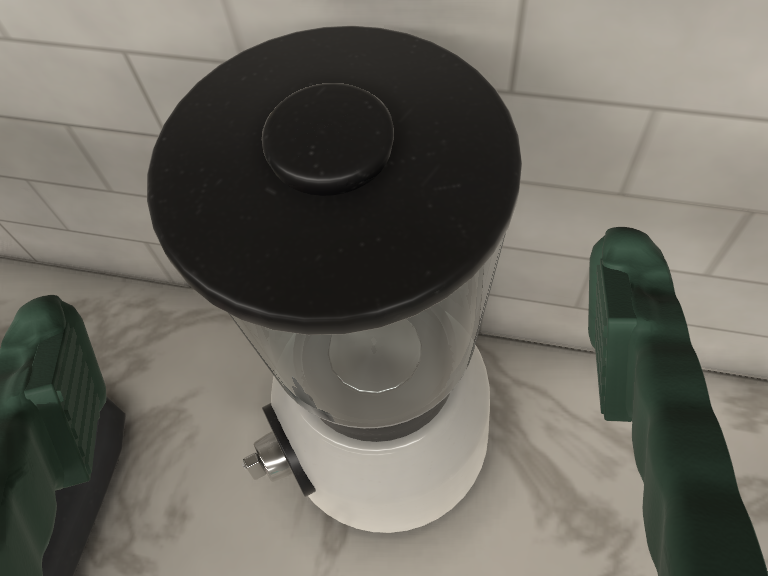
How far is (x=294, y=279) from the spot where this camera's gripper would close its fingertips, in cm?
6.8

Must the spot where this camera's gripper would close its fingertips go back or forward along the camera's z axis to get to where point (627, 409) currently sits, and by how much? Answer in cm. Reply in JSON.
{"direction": "back", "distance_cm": 3.3}

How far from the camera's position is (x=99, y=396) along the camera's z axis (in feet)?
0.57

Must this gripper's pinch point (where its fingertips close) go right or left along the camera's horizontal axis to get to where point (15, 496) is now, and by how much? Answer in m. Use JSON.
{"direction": "left", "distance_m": 0.052}

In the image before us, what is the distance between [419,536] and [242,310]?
0.37m

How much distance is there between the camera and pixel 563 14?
317 millimetres

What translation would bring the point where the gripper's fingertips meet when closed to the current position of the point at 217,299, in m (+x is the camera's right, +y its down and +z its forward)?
(-0.048, -0.003, 0.066)

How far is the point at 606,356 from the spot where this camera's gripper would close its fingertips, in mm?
68

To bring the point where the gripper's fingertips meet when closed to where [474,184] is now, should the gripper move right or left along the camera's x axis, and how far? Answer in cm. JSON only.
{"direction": "right", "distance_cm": 4.5}

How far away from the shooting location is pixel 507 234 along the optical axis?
48.1 cm

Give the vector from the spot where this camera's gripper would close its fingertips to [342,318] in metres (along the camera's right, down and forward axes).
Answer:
(-0.003, 0.003, 0.057)

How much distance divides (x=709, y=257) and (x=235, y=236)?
13.38 inches

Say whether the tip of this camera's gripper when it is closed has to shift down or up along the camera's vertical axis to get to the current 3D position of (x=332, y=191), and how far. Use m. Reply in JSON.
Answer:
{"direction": "up", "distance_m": 0.042}

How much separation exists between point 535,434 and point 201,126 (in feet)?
1.34

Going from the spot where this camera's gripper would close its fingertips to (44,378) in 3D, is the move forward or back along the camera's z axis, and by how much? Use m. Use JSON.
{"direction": "back", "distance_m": 0.037}

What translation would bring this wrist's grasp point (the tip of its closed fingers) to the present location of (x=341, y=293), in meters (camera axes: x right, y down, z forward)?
(-0.004, -0.005, 0.060)

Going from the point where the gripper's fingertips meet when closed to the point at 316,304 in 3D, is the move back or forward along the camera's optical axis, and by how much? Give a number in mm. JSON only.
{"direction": "forward", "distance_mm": 59}

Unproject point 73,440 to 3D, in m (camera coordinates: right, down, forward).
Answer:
(-0.065, 0.032, 0.143)

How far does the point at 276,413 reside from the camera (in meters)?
0.48

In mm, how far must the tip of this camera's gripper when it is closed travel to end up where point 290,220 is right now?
85
